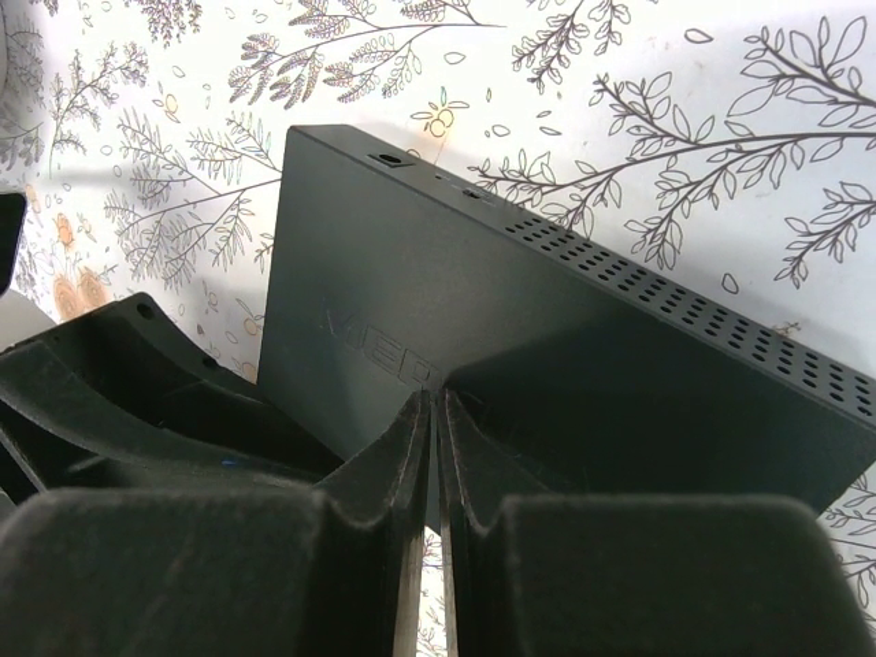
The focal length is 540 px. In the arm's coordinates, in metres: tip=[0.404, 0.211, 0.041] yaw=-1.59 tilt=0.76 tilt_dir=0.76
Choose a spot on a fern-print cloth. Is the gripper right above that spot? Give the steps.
Fern-print cloth: pixel (698, 136)
Spot straight below the gripper: (436, 402)
Error right in the picture ~ 0.052 m
Error up in the picture ~ 0.070 m
Picture right, in the arm's axes = (cos(yaw), sin(yaw)) = (cos(-1.59), sin(-1.59)) = (-0.019, -1.000)
Picture up, in the arm's axes = (-sin(yaw), cos(yaw)) = (1.000, -0.019)
Move = error right * picture right + error up * picture up = 0.052 * (-0.019, -1.000) + 0.070 * (1.000, -0.019) = (0.069, -0.053) m
Goal = tip + move = (0.404, 0.211) + (0.069, -0.053) = (0.473, 0.158) m
Distance to move = sqrt(0.069**2 + (-0.053)**2) = 0.087 m
Lined up (within 0.02 m)? 0.087 >= 0.02, so no
